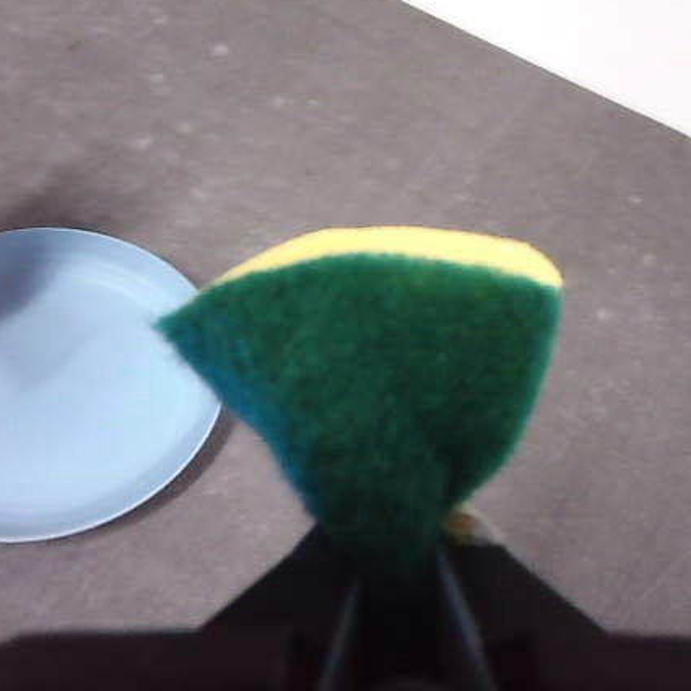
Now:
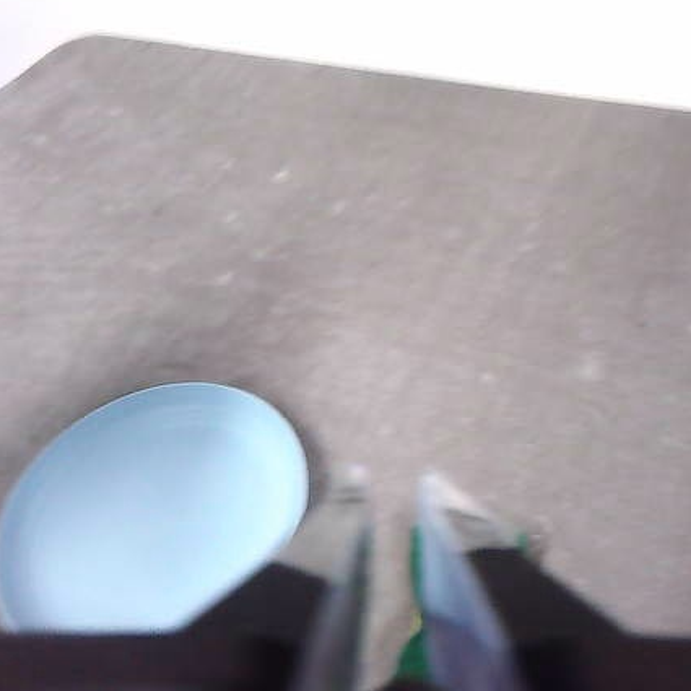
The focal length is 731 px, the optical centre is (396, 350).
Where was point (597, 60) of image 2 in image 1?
[561, 33]
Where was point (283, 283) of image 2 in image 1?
[209, 167]
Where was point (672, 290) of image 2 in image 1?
[588, 274]
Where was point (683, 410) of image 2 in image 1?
[580, 387]
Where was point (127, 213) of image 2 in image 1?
[35, 39]
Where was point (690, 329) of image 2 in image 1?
[597, 314]
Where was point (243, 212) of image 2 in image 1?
[172, 76]
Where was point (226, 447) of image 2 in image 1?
[125, 326]
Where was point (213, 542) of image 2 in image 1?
[99, 423]
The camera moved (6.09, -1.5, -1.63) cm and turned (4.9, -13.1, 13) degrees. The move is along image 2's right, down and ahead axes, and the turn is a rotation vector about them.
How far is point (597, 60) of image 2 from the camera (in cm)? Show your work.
In image 1: (561, 33)
Lens distortion: small
Without the rotation = (561, 33) rotated by (-4.9, 13.1, -13) degrees = (664, 37)
Shift in x = 664 − 597 = 67 px
Pixels from centre = 664 − 396 = 268 px
Depth = (focal length × move right − pixels from centre × move ahead) / shift = (731 × 6.09 − 268 × (-1.63)) / 67 = (4451.79 − (-436.84)) / 67 = 4888.63 / 67 = 73.0 cm
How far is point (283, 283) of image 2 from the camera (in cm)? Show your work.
In image 1: (209, 167)
Lens distortion: small
Without the rotation = (209, 167) rotated by (-4.9, 13.1, -13) degrees = (353, 263)
Shift in x = 353 − 283 = 70 px
Pixels from centre = 353 − 396 = -43 px
Depth = (focal length × move right − pixels from centre × move ahead) / shift = (731 × 6.09 − (-43) × (-1.63)) / 70 = (4451.79 − 70.09) / 70 = 4381.7 / 70 = 62.6 cm
